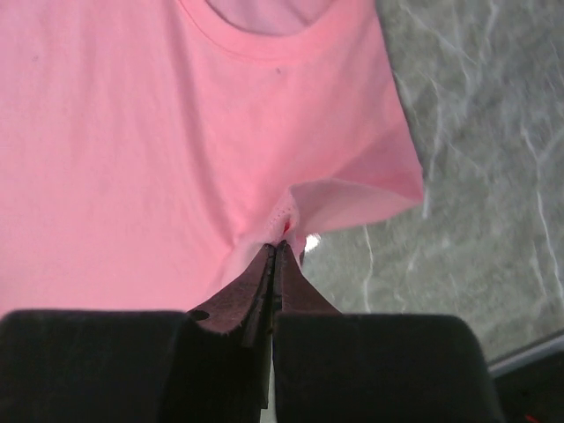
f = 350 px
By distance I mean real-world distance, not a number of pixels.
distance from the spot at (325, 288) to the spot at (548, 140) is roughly 7.5 inches
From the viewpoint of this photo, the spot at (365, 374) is 1.2 inches away.
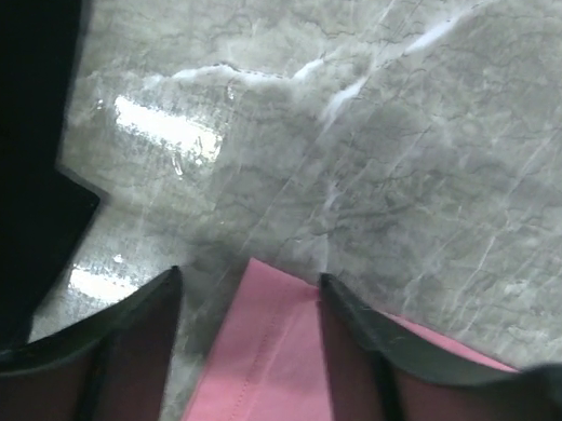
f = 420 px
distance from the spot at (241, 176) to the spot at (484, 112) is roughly 3.6 inches
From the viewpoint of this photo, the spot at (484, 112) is 6.1 inches away.
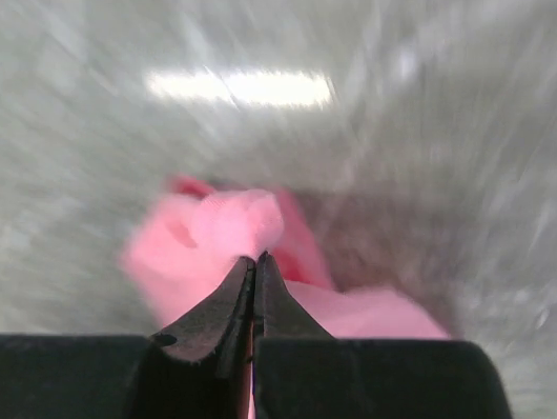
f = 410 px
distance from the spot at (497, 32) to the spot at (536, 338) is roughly 7.6 inches
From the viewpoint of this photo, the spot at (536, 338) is 10.6 inches away.
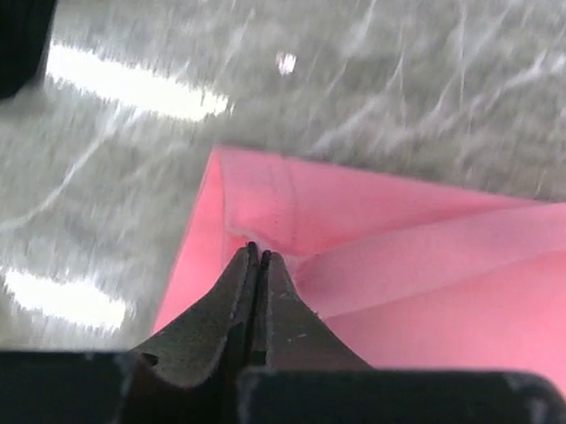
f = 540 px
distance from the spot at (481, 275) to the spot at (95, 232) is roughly 5.6 inches
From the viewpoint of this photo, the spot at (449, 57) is 7.8 inches away.
